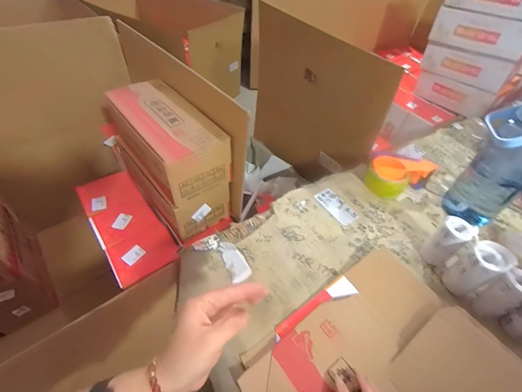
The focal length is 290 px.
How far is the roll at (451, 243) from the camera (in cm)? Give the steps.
Opposite edges: (465, 221), (426, 263)
Actual size ~ 10.9 cm
Size in the image = sqrt((465 - 426)**2 + (263 - 221)**2) = 57 px
Distance from the camera = focal length * actual size / size in the image = 290 * 10.9 / 57 = 55.5 cm
